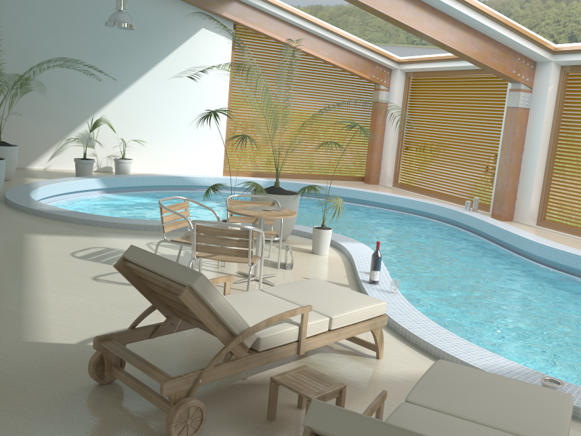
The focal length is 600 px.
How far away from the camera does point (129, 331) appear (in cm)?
362

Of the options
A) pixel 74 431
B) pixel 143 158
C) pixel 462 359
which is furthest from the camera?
pixel 143 158

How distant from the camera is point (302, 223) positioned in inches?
431

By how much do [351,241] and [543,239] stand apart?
3569 millimetres

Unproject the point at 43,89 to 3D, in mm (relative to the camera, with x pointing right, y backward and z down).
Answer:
(-5254, -12808, -2722)

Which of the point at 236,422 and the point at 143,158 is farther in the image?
the point at 143,158

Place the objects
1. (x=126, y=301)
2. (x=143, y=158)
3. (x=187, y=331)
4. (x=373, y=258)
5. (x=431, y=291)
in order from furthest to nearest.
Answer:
(x=143, y=158), (x=431, y=291), (x=373, y=258), (x=126, y=301), (x=187, y=331)

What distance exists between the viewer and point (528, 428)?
2.64 m

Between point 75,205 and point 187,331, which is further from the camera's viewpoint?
point 75,205

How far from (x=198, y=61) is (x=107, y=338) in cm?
1139

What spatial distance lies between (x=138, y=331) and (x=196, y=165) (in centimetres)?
1104

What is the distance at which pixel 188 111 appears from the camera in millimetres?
14122

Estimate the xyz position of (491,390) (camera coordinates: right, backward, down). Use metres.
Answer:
(0.99, -2.97, 0.85)

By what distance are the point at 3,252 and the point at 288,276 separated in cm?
298

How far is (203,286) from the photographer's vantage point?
10.1 ft

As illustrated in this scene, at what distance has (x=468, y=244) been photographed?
10.4 meters

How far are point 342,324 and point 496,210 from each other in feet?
28.4

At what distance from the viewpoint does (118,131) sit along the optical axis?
44.6 feet

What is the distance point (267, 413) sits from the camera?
11.1 feet

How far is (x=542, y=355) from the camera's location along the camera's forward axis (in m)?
5.45

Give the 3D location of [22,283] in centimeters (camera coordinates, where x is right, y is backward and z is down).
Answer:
(-238, -536, 58)

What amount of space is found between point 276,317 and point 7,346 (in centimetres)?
191

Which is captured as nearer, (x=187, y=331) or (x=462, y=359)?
(x=462, y=359)
